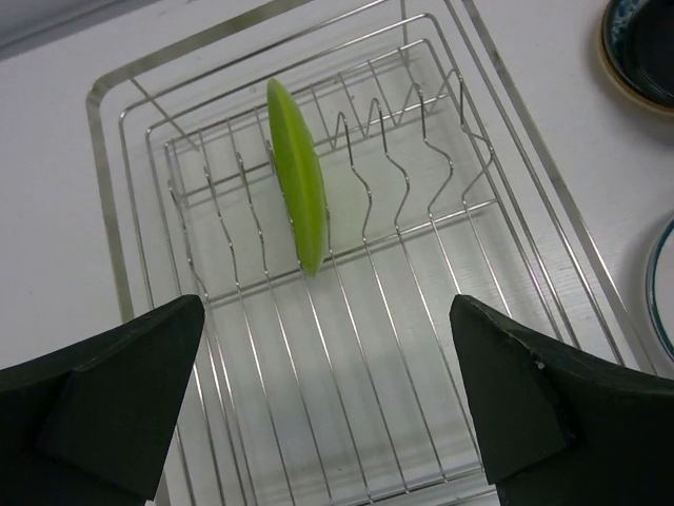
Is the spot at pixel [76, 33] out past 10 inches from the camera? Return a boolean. True
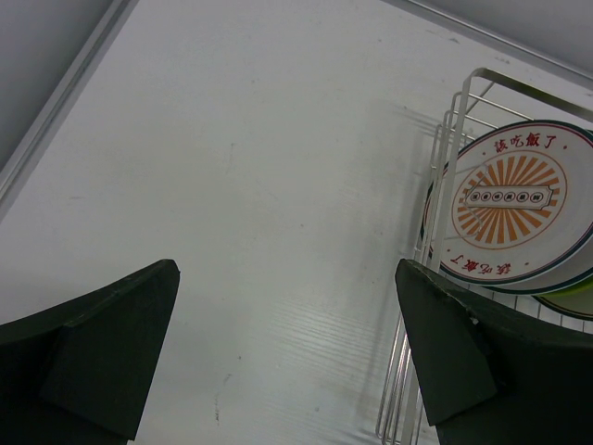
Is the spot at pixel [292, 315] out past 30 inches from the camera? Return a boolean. False
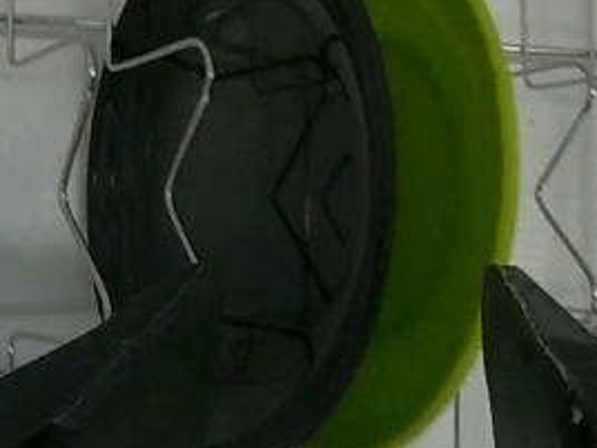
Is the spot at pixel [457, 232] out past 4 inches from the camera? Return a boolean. True
